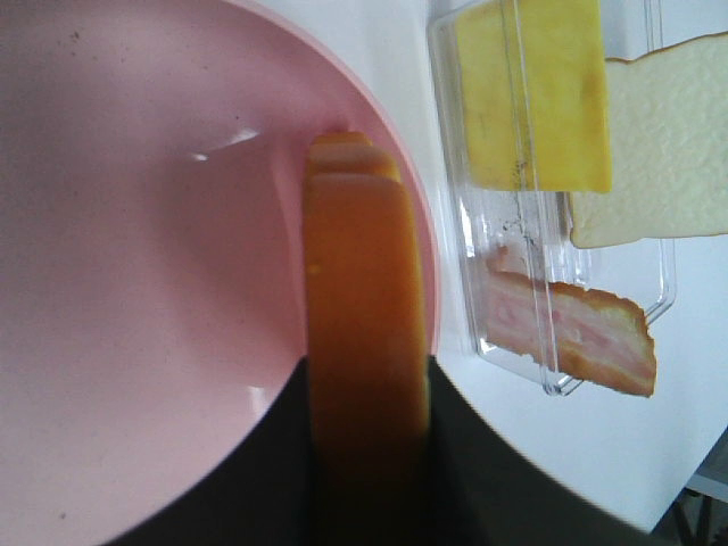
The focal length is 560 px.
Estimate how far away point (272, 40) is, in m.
0.178
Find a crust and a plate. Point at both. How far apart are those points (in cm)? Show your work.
Crust: at (362, 342), depth ≈ 7.9 cm
Plate: at (138, 286), depth ≈ 18.0 cm
Offset across the image ≈ 7.1 cm
Depth offset = 18.0 - 7.9 = 10.1 cm
Distance = √(offset across the image² + depth offset²) = √(7.1² + 10.1²) = 12.3 cm
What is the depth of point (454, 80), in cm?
26.3
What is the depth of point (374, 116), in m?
0.201
